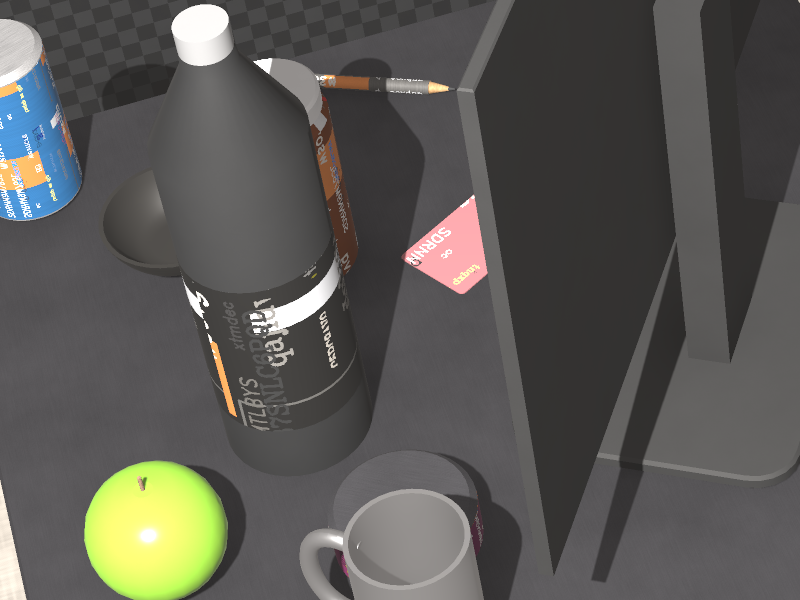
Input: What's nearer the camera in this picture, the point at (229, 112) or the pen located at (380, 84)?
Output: point at (229, 112)
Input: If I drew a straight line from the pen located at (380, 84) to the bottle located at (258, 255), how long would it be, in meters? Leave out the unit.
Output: 0.37
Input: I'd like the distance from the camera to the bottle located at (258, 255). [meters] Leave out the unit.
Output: 1.54
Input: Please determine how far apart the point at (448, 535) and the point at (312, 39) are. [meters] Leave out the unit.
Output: 0.89
